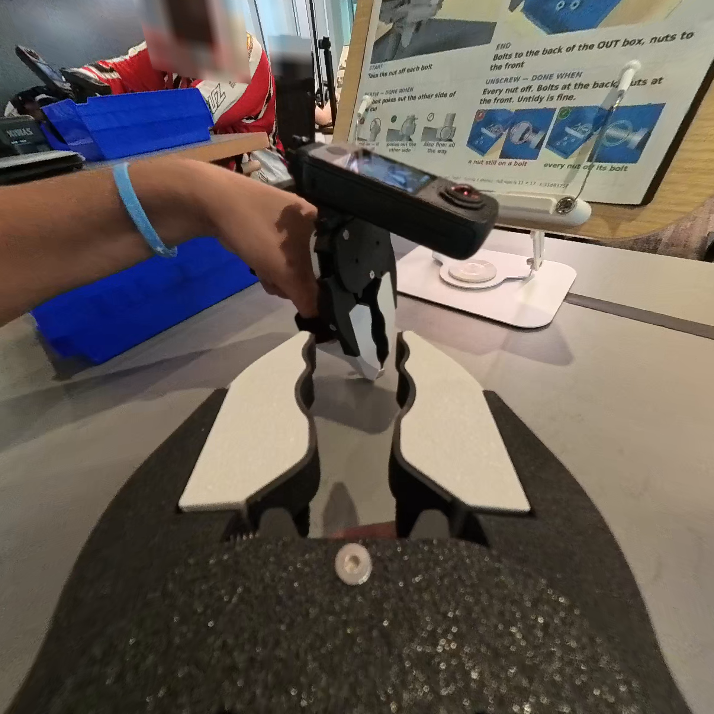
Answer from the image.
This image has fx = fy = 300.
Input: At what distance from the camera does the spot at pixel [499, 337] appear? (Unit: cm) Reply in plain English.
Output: As far as I can tell, the spot at pixel [499, 337] is 31.8 cm from the camera.
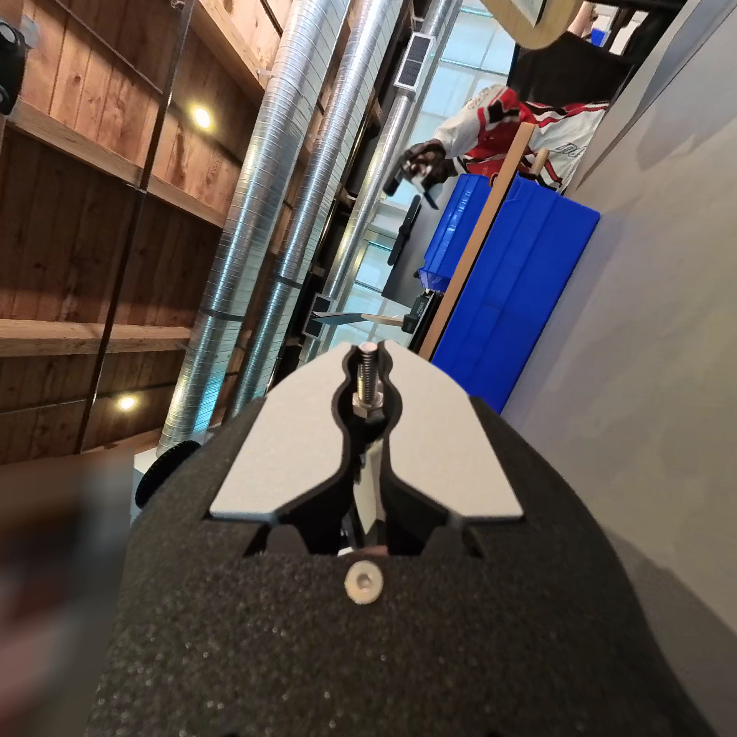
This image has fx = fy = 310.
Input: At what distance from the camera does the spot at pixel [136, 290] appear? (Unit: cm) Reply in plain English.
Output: As far as I can tell, the spot at pixel [136, 290] is 269.6 cm from the camera.
